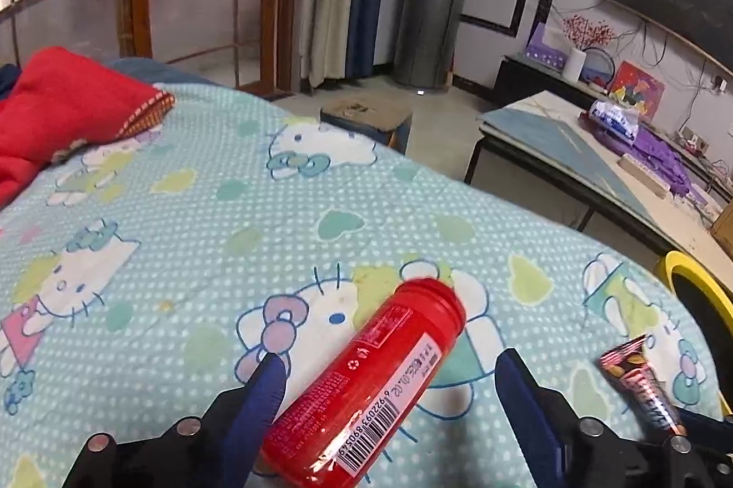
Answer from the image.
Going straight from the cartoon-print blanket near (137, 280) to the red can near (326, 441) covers 131 mm.
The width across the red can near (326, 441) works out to 30 mm.
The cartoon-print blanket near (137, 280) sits 144 mm from the camera.
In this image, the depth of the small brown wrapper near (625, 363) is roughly 141 mm.
